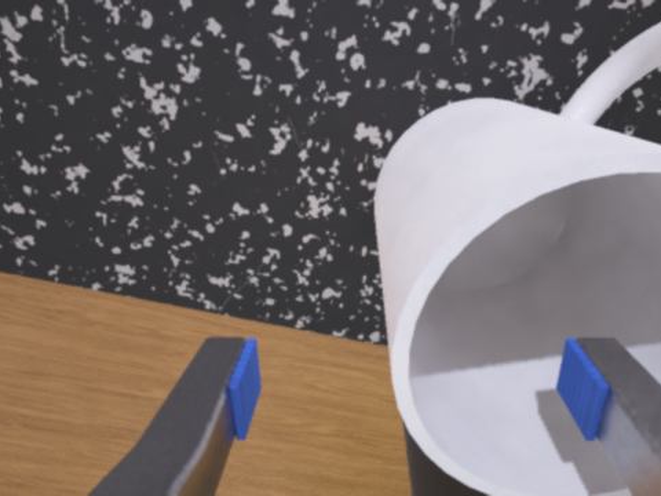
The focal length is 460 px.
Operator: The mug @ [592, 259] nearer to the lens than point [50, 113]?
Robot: Yep
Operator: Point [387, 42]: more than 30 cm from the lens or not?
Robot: Nope
